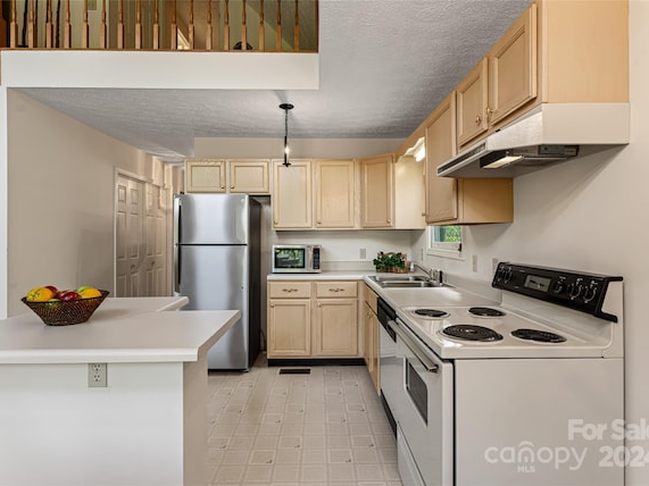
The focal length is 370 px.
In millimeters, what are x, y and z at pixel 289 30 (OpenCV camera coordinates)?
(-459, -2763, 4813)

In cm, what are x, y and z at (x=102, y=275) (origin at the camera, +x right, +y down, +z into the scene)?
(-250, 36, 416)

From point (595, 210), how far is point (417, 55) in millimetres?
1404

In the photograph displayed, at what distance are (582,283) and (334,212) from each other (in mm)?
2736

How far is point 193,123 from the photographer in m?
3.72

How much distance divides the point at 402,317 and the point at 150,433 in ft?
4.10

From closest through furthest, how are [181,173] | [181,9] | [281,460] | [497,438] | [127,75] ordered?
[497,438] → [281,460] → [127,75] → [181,9] → [181,173]

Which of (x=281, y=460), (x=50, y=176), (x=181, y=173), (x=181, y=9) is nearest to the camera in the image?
(x=281, y=460)

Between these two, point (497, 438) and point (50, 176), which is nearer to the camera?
point (497, 438)

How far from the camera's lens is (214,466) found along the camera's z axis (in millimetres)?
2163

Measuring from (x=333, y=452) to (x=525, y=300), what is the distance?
1.46 meters

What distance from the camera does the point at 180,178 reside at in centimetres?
657

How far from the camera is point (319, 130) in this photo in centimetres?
391

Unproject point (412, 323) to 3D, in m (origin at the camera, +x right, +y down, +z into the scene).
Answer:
(0.41, 0.38, 1.76)

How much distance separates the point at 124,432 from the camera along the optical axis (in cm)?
133

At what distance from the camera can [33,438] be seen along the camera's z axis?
133 centimetres

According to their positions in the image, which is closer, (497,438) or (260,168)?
(497,438)

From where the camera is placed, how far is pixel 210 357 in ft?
11.9

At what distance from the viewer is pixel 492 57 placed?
1675 mm

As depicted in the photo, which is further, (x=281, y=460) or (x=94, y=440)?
(x=281, y=460)

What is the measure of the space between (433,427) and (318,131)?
3.21 metres

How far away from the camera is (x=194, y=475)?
4.91 feet

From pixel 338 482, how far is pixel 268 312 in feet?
6.33
